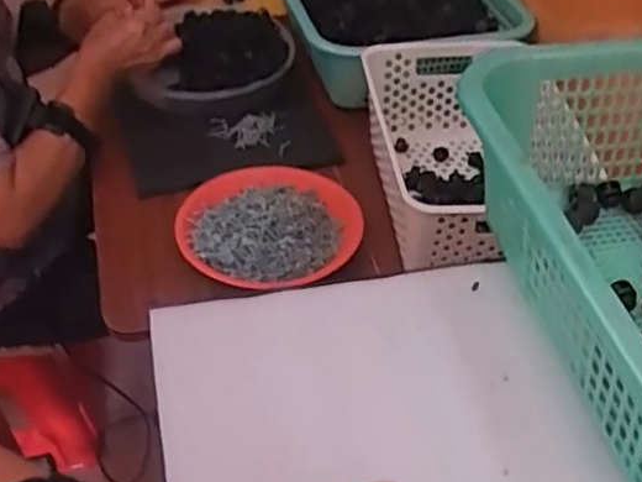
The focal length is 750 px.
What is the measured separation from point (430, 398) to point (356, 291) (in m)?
0.085

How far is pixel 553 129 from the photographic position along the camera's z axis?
515 mm

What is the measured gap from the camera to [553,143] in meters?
0.518

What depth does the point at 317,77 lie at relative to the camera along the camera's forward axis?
104.1 centimetres

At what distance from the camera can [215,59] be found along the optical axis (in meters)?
1.019

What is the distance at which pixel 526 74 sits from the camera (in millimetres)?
489

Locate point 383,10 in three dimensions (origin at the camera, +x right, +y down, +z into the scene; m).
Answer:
(0.087, -0.303, 1.089)

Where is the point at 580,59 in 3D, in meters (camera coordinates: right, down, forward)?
(0.167, -0.112, 0.503)

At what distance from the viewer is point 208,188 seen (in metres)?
0.882

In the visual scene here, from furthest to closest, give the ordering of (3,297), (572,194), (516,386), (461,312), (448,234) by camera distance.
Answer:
1. (3,297)
2. (448,234)
3. (572,194)
4. (461,312)
5. (516,386)

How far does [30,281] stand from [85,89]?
10.12 inches

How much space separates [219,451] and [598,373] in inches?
9.10

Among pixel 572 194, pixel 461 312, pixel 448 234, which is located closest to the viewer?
pixel 461 312

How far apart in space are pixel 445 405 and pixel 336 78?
2.076ft

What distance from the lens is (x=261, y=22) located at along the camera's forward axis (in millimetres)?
1123

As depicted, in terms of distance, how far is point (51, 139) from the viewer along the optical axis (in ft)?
2.907

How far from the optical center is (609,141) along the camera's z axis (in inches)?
20.91

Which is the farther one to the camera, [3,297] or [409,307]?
[3,297]

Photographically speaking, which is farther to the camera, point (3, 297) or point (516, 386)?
point (3, 297)

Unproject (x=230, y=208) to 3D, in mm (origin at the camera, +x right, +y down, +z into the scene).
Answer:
(-97, -31, 841)

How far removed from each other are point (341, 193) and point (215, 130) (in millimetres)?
210

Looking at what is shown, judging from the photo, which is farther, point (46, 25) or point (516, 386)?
point (46, 25)

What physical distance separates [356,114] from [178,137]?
0.239 metres
